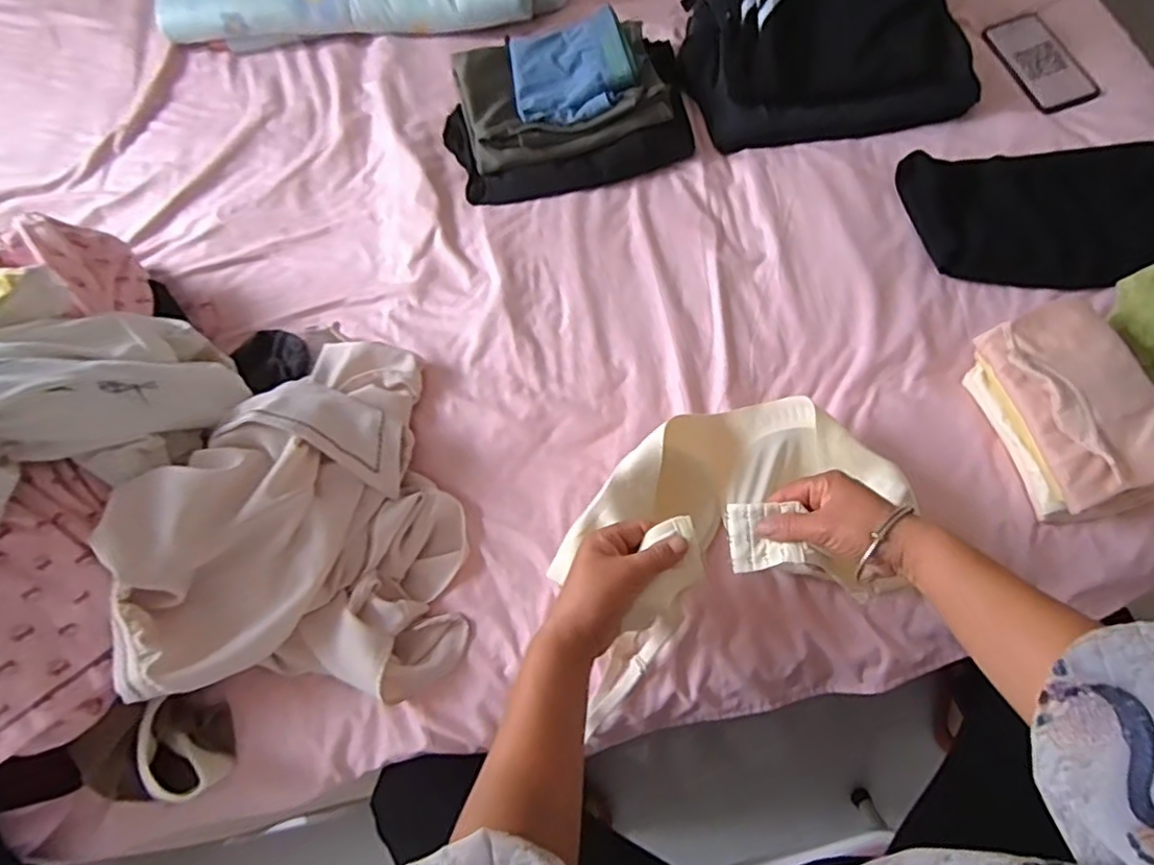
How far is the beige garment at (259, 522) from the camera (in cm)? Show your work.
Edges: (92, 536), (468, 536)
True size ≈ 32.3 cm
Apparent size = 468 - 92 = 376 px
Focal length ≈ 650 px
Depth = focal length × true size / apparent size = 650 × 32.3 / 376 = 55.8 cm
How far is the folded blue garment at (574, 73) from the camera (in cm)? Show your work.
Edges: (514, 99), (636, 56)
True size ≈ 15.4 cm
Apparent size = √((636 - 514)² + (99 - 56)²) = 129 px
Depth = focal length × true size / apparent size = 650 × 15.4 / 129 = 77.6 cm
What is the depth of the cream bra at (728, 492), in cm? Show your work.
Edges: (604, 666), (914, 503)
True size ≈ 30.8 cm
Apparent size = √((914 - 604)² + (666 - 503)²) = 350 px
Depth = focal length × true size / apparent size = 650 × 30.8 / 350 = 57.2 cm
